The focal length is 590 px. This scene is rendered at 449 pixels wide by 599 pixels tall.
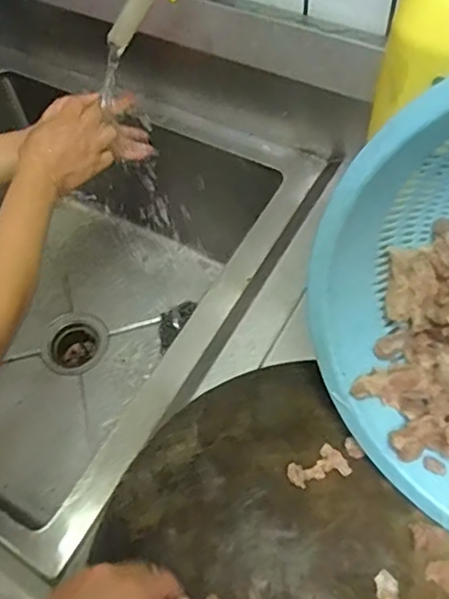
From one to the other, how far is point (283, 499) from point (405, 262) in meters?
0.220

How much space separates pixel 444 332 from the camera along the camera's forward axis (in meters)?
0.497

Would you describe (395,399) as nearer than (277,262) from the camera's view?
Yes

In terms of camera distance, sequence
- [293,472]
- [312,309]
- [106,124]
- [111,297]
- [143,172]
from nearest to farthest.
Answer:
1. [312,309]
2. [293,472]
3. [106,124]
4. [143,172]
5. [111,297]

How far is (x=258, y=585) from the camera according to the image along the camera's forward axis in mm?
474

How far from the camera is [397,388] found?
506 mm

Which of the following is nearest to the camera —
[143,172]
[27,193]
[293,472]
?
[293,472]

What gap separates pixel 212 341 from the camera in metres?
0.630

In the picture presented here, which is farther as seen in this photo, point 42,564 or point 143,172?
point 143,172

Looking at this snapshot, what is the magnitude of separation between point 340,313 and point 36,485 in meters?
0.609

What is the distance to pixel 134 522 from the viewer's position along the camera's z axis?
498 millimetres

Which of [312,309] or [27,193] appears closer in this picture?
[312,309]

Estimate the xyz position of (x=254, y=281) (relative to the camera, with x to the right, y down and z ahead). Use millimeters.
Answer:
(34, -21, 664)

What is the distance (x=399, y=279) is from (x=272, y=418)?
0.536 feet

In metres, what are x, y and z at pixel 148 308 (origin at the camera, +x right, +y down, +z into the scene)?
(-0.129, 0.015, 1.010)

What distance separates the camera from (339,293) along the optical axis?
47.2cm

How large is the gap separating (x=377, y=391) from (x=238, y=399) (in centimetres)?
12.3

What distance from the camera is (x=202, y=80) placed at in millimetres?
750

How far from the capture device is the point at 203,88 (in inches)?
29.92

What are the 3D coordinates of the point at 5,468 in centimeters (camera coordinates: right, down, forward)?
(-32.3, 25.0, 88.4)

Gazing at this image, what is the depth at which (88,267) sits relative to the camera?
1019mm

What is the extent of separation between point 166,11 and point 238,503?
22.96 inches

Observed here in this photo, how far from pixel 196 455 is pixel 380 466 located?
0.153 m
